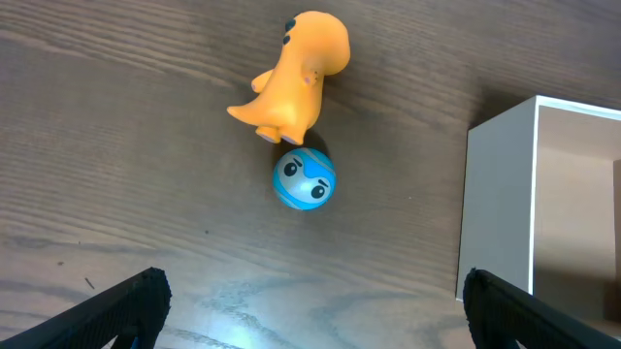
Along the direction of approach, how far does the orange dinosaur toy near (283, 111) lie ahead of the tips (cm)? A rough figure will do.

approx. 21 centimetres

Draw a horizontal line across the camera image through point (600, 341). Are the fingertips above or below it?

above

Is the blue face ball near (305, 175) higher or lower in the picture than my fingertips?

higher

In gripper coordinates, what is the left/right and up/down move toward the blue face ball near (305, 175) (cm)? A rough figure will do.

1 centimetre left; 5 centimetres down

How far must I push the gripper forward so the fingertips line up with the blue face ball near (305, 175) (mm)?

approx. 172 millimetres

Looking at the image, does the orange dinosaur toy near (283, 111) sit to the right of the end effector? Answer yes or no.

no

